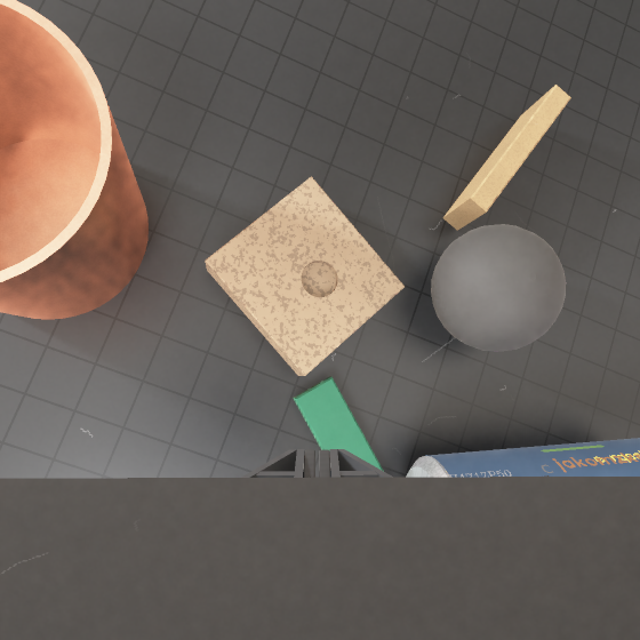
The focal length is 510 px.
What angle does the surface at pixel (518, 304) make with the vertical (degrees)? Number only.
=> 66
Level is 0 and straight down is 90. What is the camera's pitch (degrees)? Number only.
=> 78
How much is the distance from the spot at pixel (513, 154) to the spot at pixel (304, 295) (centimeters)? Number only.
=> 12
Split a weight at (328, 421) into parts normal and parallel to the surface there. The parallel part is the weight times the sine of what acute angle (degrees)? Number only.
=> 0
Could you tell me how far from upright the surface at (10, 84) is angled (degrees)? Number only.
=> 2
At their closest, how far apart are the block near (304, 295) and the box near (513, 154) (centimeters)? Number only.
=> 5
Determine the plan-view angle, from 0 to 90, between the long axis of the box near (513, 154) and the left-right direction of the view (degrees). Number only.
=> 52
